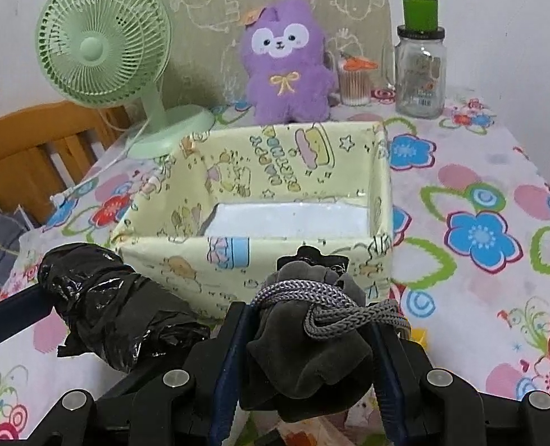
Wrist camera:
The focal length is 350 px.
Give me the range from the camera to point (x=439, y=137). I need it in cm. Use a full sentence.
Seen from the camera, point (x=439, y=137) lies at a depth of 43.1 cm.
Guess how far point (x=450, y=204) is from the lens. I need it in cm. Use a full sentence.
Looking through the camera, point (x=450, y=204) is about 33.0 cm away.
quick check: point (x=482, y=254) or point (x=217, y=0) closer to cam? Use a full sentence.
In the comparison between point (x=482, y=254) and point (x=217, y=0), the closer to the camera is point (x=482, y=254).
